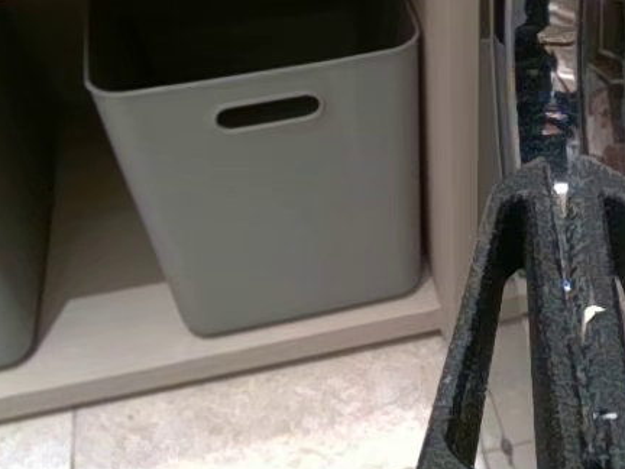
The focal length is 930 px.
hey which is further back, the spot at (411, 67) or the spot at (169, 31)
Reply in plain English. Of the spot at (411, 67) and the spot at (169, 31), the one sitting further away is the spot at (169, 31).
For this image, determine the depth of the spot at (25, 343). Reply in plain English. The spot at (25, 343) appears at a camera distance of 93.1 cm.
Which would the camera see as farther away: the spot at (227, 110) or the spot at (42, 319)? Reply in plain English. Out of the spot at (227, 110) and the spot at (42, 319), the one further from the camera is the spot at (42, 319).
